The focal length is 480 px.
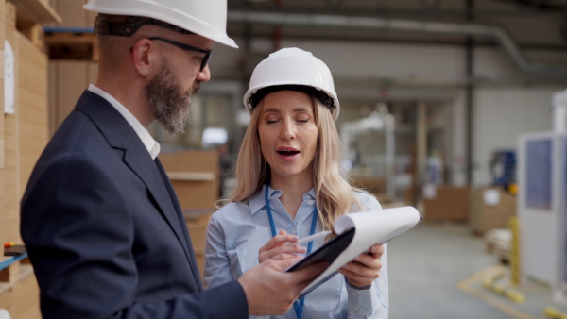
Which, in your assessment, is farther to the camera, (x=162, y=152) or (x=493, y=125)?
(x=493, y=125)

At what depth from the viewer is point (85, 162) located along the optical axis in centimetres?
101

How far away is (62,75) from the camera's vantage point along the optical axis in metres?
2.68

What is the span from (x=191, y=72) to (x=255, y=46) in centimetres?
1148

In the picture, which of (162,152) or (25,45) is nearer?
(25,45)

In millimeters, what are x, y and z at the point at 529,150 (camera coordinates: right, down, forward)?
(3209, -117, 6285)

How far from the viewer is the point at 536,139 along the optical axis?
242 inches

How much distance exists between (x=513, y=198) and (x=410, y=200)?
3320 millimetres

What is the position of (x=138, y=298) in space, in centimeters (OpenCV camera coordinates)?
(-33, 32, 110)

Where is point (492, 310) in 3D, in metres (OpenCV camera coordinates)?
(2.37, 1.71, 5.46)

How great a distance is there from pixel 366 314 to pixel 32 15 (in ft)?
7.13

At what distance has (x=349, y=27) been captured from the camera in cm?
1107

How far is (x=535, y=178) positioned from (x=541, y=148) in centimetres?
41

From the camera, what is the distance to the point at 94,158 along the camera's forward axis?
3.39 feet

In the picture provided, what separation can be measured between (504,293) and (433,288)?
85 centimetres

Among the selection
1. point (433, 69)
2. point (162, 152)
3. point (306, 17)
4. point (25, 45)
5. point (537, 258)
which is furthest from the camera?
point (433, 69)

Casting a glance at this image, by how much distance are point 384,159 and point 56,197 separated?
1845 centimetres

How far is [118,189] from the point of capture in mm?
1039

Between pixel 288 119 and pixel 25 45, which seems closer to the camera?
pixel 288 119

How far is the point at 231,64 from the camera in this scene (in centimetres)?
1251

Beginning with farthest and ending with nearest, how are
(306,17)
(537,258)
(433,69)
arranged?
(433,69) → (306,17) → (537,258)

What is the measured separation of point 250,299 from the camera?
1.12 m

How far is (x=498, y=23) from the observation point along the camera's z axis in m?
13.1
